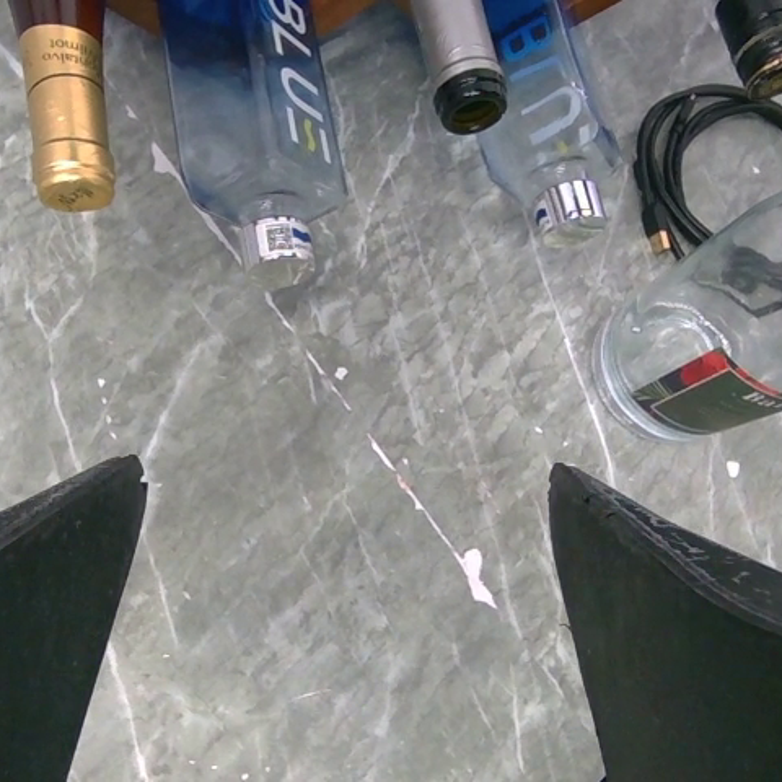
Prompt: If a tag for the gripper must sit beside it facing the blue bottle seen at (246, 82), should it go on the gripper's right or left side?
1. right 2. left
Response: 2

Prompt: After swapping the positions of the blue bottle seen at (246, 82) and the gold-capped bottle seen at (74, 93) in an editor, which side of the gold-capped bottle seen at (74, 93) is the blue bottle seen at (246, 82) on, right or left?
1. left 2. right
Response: 1

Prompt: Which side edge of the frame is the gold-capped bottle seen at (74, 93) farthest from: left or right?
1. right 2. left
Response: 1

